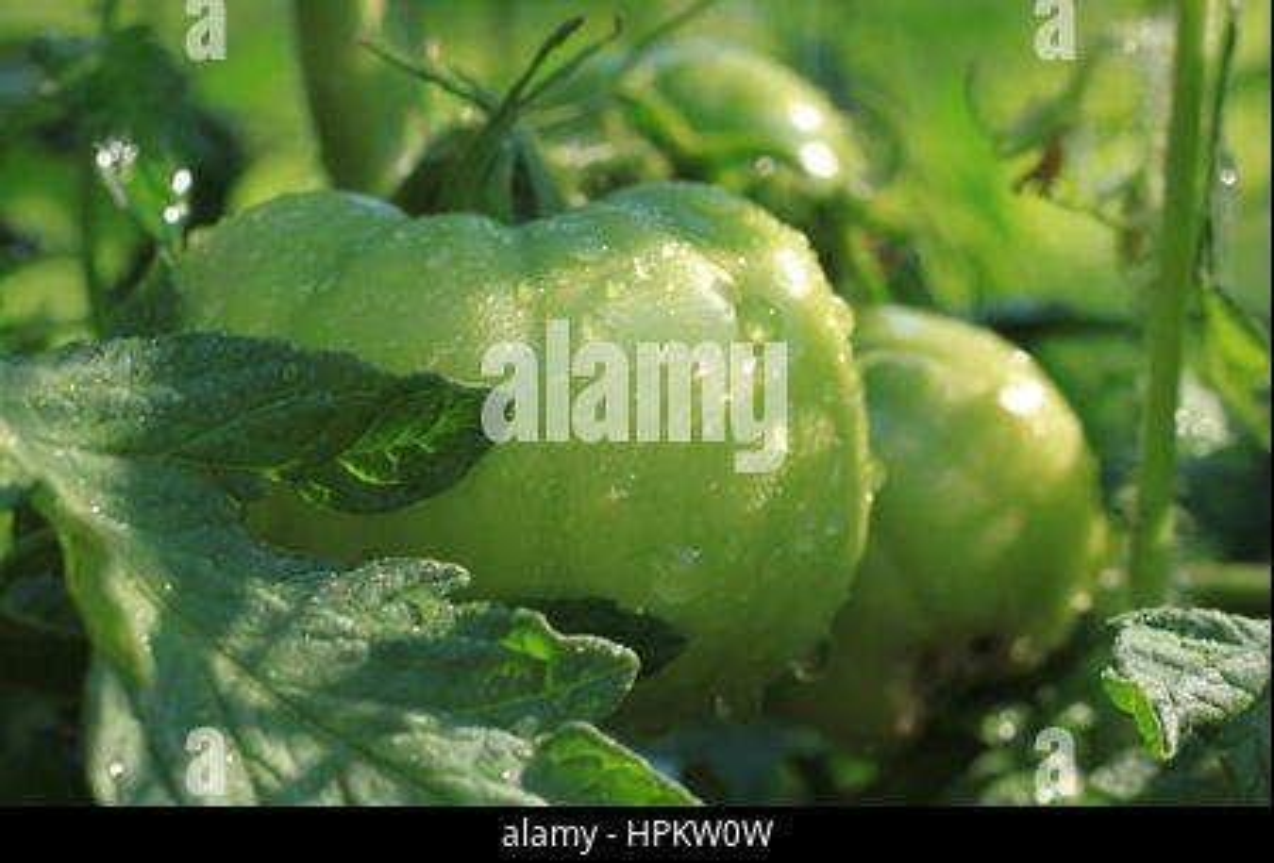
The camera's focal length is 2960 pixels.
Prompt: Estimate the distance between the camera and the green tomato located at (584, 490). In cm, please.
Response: 36.9

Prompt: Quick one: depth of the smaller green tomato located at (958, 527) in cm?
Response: 45.1

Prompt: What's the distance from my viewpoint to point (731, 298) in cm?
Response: 38.1

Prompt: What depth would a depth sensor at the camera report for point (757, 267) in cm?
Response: 38.8

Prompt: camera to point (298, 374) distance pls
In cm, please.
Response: 33.9

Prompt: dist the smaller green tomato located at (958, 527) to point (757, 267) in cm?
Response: 7.9

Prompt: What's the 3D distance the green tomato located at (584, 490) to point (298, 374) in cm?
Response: 4.6

